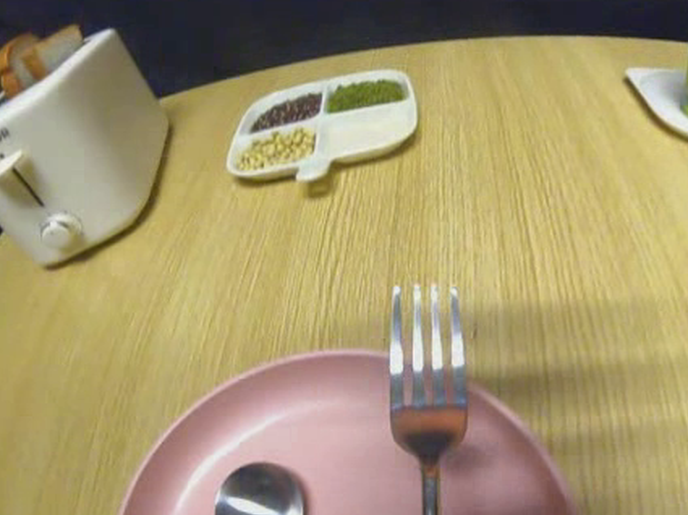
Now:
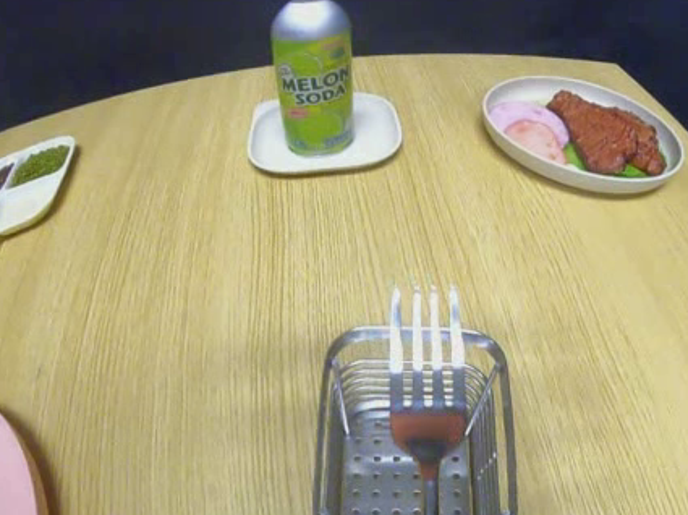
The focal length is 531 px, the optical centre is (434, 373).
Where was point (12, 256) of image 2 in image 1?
[362, 188]
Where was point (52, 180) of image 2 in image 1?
[398, 110]
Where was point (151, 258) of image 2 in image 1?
[596, 208]
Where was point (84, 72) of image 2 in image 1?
[360, 20]
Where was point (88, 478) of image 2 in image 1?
[599, 471]
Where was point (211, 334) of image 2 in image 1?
out of view
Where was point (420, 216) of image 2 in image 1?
out of view
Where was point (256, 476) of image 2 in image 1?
out of view
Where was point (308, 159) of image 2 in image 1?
out of view
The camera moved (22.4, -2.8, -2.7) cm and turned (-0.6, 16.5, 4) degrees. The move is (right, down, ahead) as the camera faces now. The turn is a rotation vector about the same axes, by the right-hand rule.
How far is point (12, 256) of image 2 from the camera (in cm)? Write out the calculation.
Match in image 1: (362, 188)
Lens distortion: too large to triangulate
Depth ≈ 35.9 cm
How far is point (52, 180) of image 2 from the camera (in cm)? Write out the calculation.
Match in image 1: (398, 110)
Lens distortion: too large to triangulate
Depth ≈ 39.1 cm
